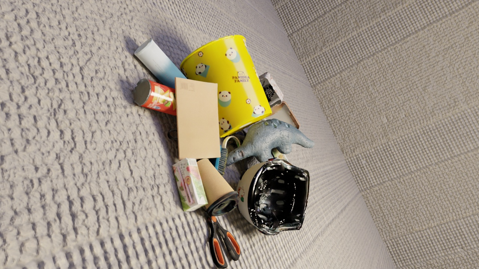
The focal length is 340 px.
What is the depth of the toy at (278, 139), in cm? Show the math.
Edges: (226, 165), (312, 140)
True size across the line of sight ~ 29.7 cm
Size in the image = sqrt((312 - 226)**2 + (165 - 140)**2) = 90 px
Distance from the camera = focal length * true size / size in the image = 340 * 29.7 / 90 = 112.2 cm
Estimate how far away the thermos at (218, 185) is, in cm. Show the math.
Edges: (207, 158), (216, 216)
True size across the line of sight ~ 15.0 cm
Size in the image = sqrt((216 - 207)**2 + (216 - 158)**2) = 59 px
Distance from the camera = focal length * true size / size in the image = 340 * 15.0 / 59 = 86.4 cm
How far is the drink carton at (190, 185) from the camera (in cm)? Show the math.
Edges: (183, 159), (196, 209)
True size across the line of sight ~ 12.8 cm
Size in the image = sqrt((196 - 183)**2 + (209 - 159)**2) = 52 px
Distance from the camera = focal length * true size / size in the image = 340 * 12.8 / 52 = 83.7 cm
